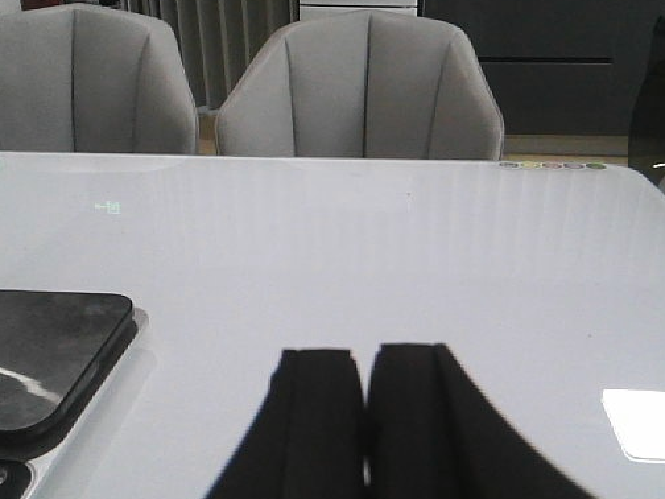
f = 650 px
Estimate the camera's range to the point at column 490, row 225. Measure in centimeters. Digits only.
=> 66.5
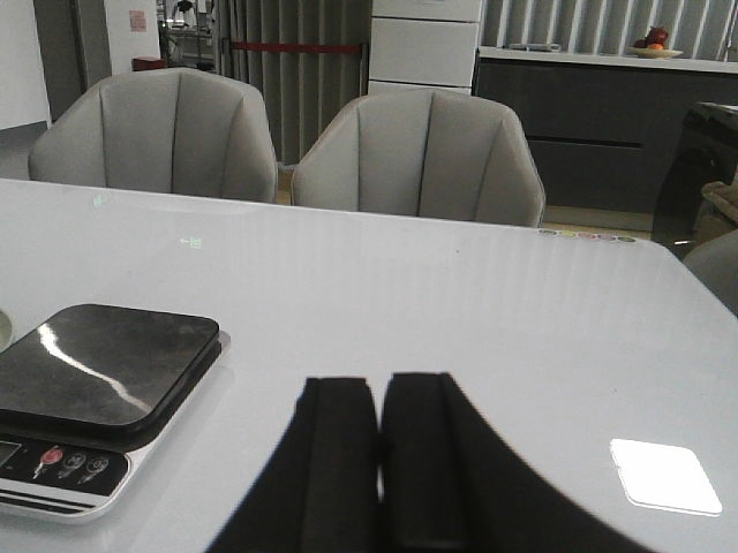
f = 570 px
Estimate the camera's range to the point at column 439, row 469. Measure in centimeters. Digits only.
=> 8.7
